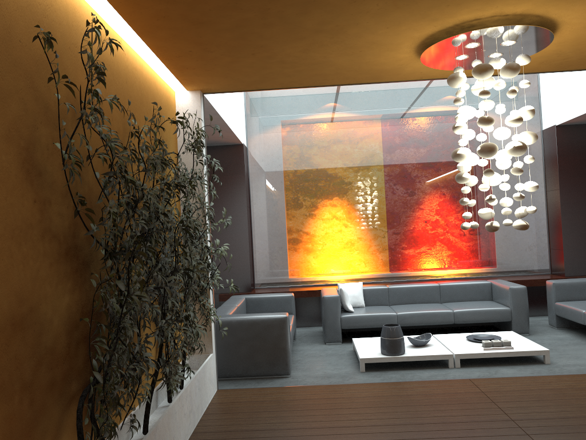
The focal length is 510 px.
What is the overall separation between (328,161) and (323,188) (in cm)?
48

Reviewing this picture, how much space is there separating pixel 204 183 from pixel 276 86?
1193 millimetres

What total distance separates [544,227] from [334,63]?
5.78m

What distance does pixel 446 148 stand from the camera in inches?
338

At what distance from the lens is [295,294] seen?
805cm

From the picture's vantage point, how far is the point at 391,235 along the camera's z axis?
338 inches

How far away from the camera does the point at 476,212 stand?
336 inches

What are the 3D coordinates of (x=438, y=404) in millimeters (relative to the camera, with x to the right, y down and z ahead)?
(1241, 1579, 4343)

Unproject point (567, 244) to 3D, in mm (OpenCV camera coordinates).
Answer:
(4332, 384, 8013)

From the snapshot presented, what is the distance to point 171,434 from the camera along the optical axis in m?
3.47

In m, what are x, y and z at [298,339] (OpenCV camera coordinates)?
(0.08, 1.71, 7.27)

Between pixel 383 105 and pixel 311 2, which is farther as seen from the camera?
pixel 383 105

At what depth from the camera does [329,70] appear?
463 cm

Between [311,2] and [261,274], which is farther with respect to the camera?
[261,274]

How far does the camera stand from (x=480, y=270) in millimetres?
8520

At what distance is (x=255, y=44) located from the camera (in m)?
3.89

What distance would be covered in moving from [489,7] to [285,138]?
5436 mm

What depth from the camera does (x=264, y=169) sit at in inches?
342

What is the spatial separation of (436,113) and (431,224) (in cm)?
188

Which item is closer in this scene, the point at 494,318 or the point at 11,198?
the point at 11,198

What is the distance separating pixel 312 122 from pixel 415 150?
5.97 feet

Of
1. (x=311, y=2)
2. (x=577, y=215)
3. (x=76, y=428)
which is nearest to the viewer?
(x=76, y=428)

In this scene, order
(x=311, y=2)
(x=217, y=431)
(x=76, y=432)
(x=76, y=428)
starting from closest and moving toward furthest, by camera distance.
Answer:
1. (x=76, y=432)
2. (x=76, y=428)
3. (x=311, y=2)
4. (x=217, y=431)
